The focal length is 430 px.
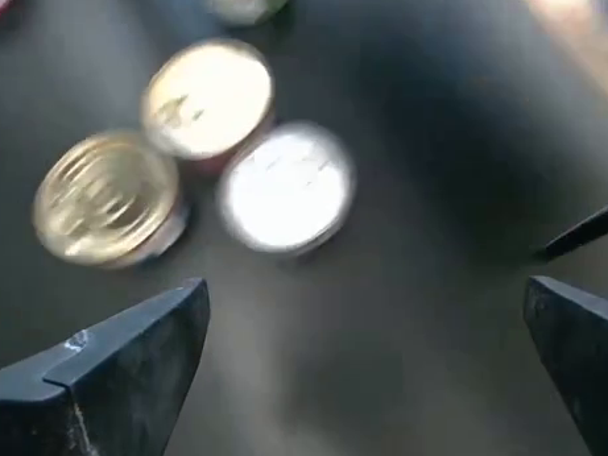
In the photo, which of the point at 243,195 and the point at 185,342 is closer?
the point at 185,342

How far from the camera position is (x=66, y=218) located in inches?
11.80

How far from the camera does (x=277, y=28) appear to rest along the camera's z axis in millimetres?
382

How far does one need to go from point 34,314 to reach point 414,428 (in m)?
0.283

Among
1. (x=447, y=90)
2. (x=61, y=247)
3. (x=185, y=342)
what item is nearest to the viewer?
(x=185, y=342)

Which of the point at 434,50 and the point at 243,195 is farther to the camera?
the point at 434,50

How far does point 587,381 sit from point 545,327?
0.015 m

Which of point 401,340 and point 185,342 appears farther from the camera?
point 401,340

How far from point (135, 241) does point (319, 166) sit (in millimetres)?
133

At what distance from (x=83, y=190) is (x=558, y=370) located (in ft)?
0.996

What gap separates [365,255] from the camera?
12.71 inches

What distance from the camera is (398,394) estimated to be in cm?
29.3

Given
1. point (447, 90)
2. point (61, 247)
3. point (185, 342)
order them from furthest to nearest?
point (447, 90), point (61, 247), point (185, 342)

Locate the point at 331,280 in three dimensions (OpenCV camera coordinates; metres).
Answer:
(0.021, 0.039, 0.319)

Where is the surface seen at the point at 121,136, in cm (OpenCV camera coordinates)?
(-12.9, -6.5, 31.6)

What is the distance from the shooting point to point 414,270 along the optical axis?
31.7 centimetres

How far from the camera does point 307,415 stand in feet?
0.963

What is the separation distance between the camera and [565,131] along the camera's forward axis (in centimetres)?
34.2

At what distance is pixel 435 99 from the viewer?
35.5 cm

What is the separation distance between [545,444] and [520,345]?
66 mm

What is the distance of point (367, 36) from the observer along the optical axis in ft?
1.231

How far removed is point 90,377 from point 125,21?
410 mm

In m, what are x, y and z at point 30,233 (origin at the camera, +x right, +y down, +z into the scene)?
(-0.208, 0.005, 0.343)
